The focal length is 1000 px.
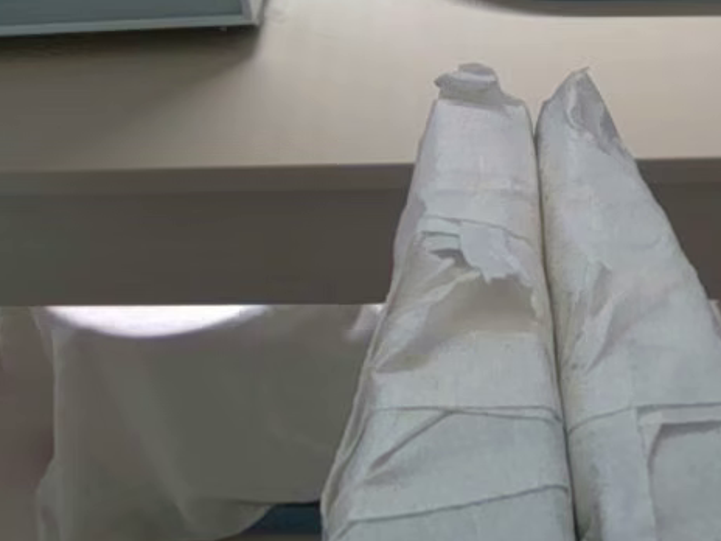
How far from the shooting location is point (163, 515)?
84.9 cm

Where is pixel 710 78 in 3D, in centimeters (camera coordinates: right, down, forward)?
(16.7, -9.1, 46.2)

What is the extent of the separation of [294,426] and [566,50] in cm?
40.4

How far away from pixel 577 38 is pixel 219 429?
1.427ft

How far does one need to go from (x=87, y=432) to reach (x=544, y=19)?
49.1 cm

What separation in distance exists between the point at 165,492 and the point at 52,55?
41.9 cm

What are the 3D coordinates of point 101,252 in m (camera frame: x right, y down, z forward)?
(-0.124, -0.009, 0.498)

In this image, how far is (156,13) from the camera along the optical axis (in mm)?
508

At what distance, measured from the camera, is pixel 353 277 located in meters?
0.499

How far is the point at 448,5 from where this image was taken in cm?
52.3

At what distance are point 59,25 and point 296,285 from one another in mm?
178

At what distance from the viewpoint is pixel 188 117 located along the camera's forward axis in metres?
0.477

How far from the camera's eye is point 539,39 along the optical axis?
0.496 metres

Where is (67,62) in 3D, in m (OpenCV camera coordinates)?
(-0.148, -0.106, 0.517)

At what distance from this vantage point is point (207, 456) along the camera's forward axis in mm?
804

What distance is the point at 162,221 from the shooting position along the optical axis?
47.7 cm

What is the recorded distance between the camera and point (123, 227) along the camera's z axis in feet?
1.583
